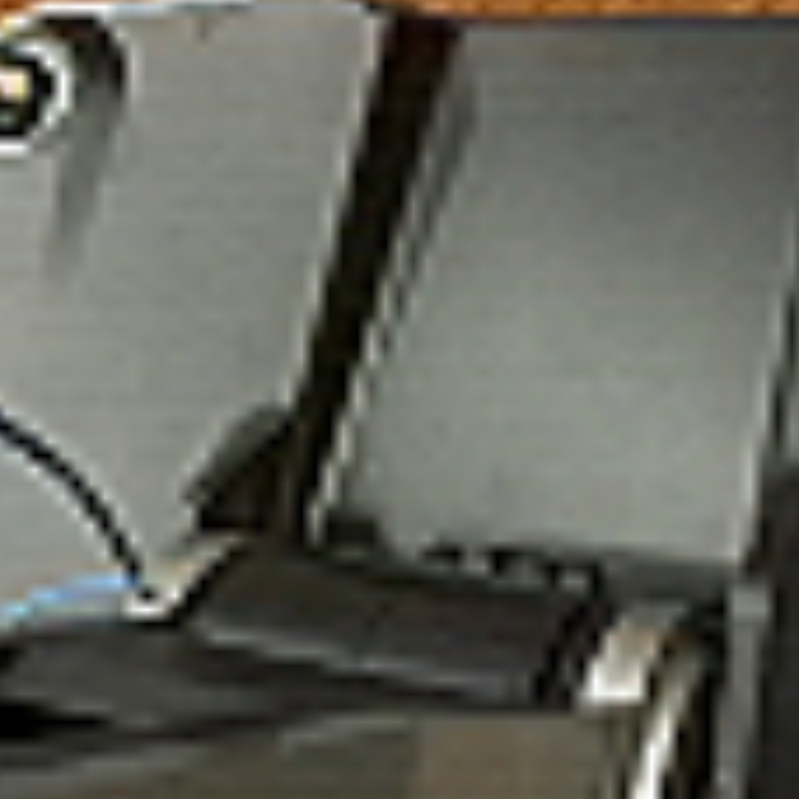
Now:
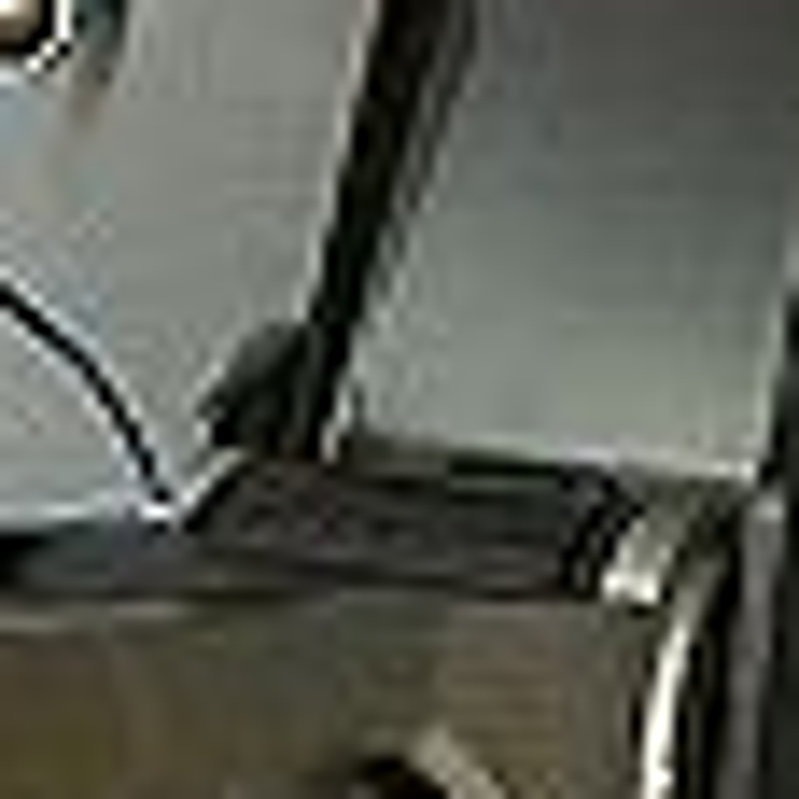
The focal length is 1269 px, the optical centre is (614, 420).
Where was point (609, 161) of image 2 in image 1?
[597, 246]
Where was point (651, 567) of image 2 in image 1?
[637, 660]
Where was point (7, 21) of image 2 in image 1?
[5, 102]
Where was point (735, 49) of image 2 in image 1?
[722, 137]
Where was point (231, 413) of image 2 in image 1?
[217, 497]
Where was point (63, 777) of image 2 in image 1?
out of view
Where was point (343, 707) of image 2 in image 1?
out of view
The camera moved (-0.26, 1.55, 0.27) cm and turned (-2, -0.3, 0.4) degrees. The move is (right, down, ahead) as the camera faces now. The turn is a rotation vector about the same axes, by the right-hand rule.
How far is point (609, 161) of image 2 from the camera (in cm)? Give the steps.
Same point in image 1: (597, 246)
Lens distortion: small
Without the rotation = (597, 246) rotated by (2, 0.3, -0.4) degrees = (602, 201)
Shift in y = 201 - 161 = 40 px
Pixels from centre = 201 - 420 = -219 px
Depth = (focal length × move down - pixels from centre × move ahead) / shift = (1269 × 1.55 - (-219) × 0.27) / 40 = (1966.95 - (-59.13)) / 40 = 2026.08 / 40 = 50.7 cm
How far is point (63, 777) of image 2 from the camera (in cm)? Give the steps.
Same point in image 1: out of view, so can't triangulate
Depth ≈ 16.8 cm
